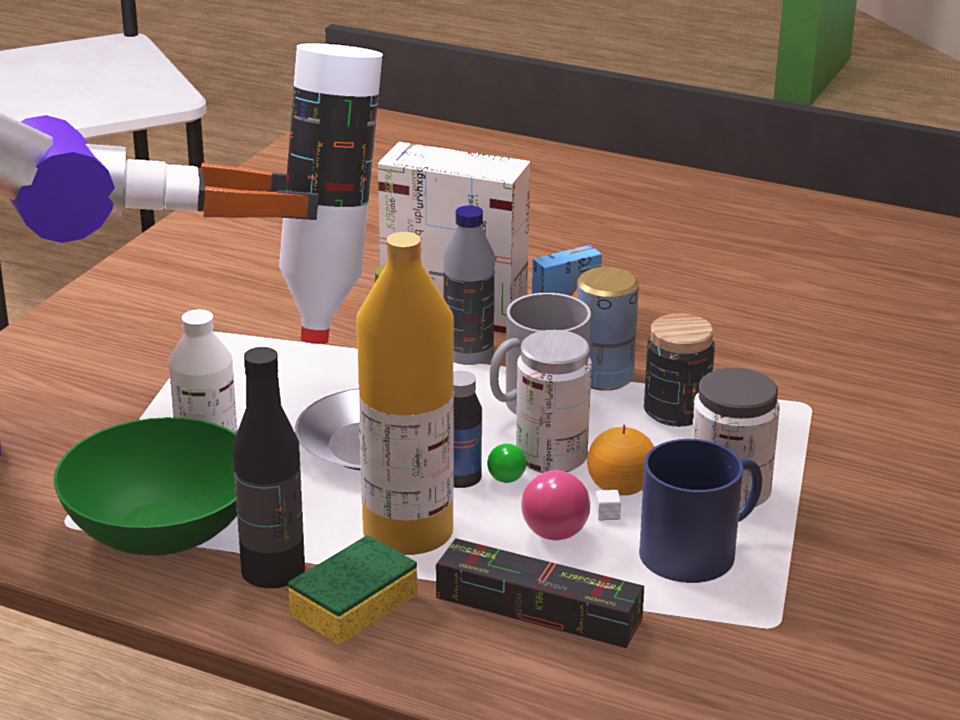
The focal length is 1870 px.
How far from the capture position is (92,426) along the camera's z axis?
6.453 feet

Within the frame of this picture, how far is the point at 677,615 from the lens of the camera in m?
1.691

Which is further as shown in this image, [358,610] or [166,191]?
[166,191]

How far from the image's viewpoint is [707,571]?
173.0 centimetres

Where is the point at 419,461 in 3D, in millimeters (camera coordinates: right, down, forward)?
(-56, 94, 1719)

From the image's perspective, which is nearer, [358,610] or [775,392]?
[358,610]

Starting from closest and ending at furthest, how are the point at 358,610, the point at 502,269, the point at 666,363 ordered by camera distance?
1. the point at 358,610
2. the point at 666,363
3. the point at 502,269

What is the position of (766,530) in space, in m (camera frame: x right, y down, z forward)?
(0.278, 0.165, 1.809)

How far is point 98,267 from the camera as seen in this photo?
7.507ft

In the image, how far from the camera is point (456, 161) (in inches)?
82.82

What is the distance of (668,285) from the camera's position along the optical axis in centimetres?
225.7

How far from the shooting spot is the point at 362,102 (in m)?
1.905

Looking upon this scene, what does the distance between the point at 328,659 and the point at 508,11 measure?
3.674 m

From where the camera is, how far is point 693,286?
7.400 feet

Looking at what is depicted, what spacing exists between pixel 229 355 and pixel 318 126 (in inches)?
9.89

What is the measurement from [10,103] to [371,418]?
179.8cm

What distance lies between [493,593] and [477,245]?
0.479m
